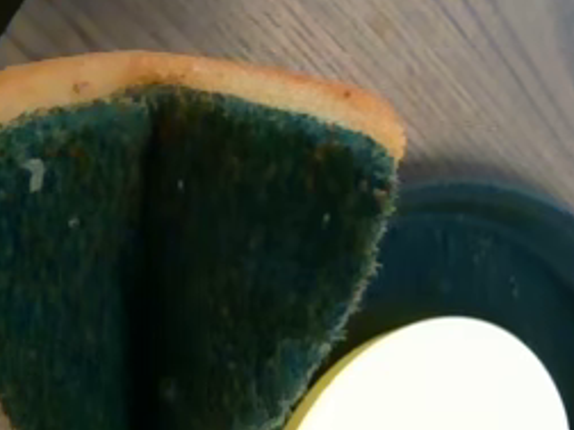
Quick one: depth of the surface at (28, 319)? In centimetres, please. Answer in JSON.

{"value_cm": 7}

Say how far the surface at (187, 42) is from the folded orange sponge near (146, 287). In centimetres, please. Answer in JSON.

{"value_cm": 22}

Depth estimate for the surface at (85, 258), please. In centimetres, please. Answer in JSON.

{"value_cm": 8}

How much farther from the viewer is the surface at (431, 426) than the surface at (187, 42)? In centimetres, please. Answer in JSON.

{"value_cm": 8}

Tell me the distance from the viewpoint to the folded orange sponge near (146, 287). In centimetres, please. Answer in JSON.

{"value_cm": 8}

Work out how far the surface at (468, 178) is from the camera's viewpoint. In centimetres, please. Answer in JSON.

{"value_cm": 38}

